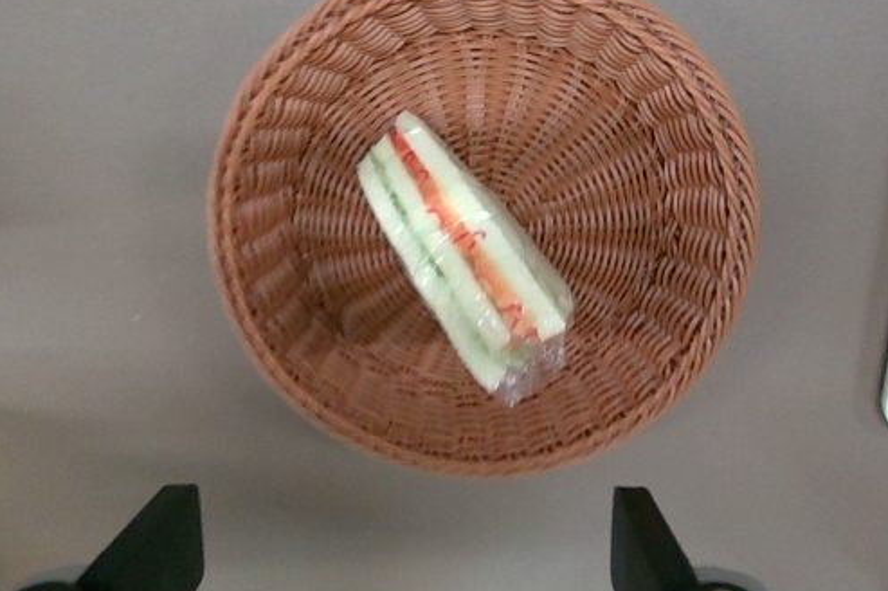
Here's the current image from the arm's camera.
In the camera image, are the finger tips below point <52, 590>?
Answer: No.
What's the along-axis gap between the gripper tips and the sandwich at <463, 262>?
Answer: About 0.177 metres, forward only.
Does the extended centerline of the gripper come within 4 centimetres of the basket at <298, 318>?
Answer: No
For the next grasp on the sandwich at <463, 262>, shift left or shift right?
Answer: Pretty sure it's right.
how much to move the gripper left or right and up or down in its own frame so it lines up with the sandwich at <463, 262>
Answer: It's 0.013 metres right and 0.028 metres up.
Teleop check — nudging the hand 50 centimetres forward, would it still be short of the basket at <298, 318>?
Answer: No
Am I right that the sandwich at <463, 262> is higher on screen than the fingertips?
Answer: Yes.
